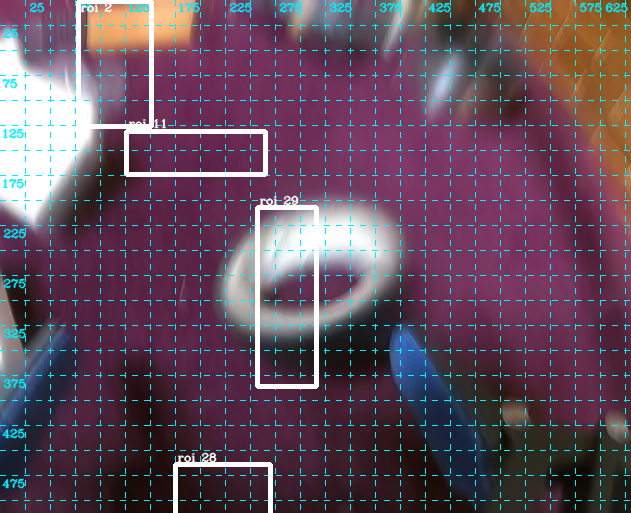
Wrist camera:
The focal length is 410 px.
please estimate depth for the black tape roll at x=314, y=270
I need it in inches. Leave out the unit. 7
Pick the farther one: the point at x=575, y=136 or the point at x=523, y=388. point at x=575, y=136
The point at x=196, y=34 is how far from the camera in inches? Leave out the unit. 9
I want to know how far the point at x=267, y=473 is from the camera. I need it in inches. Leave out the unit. 5
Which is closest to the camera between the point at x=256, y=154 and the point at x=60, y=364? point at x=60, y=364
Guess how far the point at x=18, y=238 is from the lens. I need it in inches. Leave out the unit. 6
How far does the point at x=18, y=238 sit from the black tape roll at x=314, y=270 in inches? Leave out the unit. 5
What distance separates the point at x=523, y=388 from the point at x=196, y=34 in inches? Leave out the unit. 10
